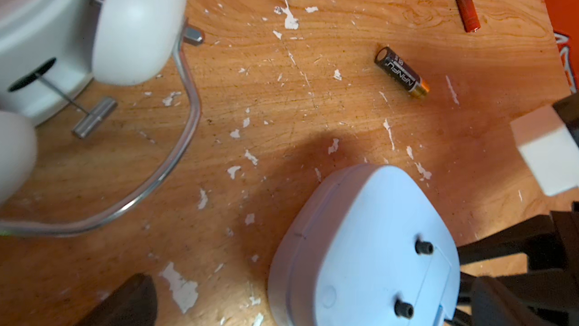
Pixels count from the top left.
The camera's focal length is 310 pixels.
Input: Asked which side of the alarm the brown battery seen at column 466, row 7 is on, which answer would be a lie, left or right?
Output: Left.
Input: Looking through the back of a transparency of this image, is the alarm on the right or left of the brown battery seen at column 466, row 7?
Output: Right.
